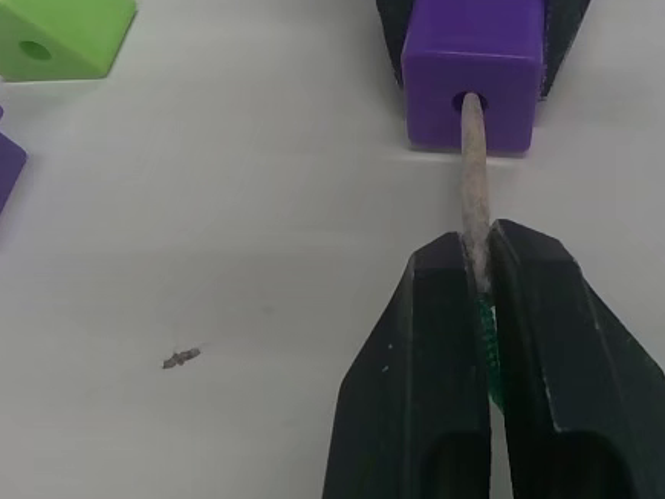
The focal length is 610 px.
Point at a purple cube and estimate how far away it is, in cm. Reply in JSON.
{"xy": [471, 57], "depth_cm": 11.9}
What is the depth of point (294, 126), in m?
0.15
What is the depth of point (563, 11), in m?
0.13
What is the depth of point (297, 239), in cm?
12.8
